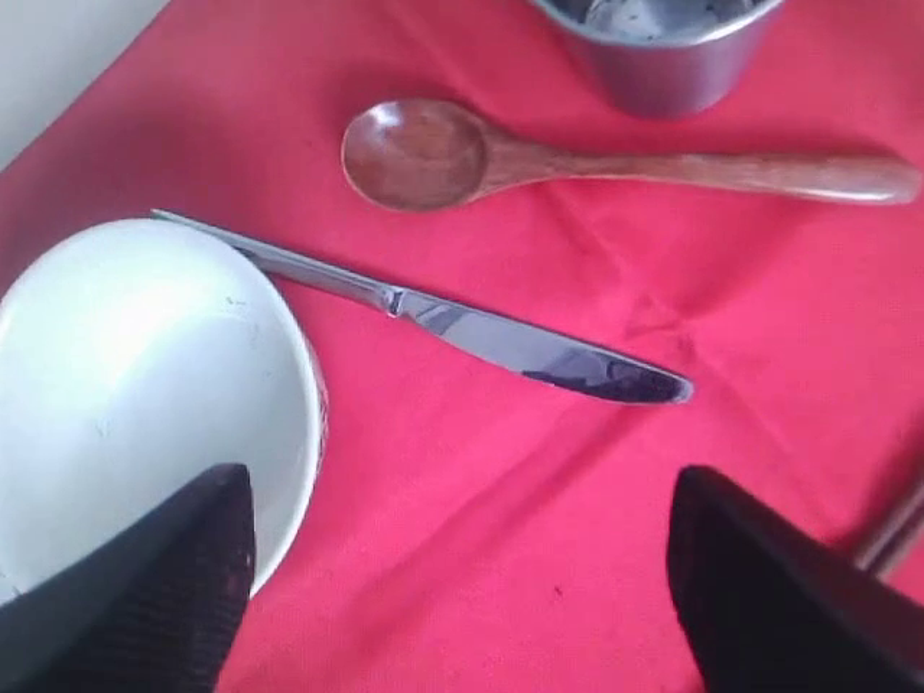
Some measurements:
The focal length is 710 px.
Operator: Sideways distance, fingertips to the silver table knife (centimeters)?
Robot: right: 2.7 cm
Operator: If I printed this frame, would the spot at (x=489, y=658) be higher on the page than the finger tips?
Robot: no
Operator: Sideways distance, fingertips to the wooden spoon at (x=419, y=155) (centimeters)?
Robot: left: 1.2 cm
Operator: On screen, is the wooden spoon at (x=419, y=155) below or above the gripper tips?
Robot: above
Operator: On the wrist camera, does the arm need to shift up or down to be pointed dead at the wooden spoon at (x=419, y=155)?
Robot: up
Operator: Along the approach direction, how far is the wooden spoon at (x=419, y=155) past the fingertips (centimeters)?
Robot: approx. 15.1 cm
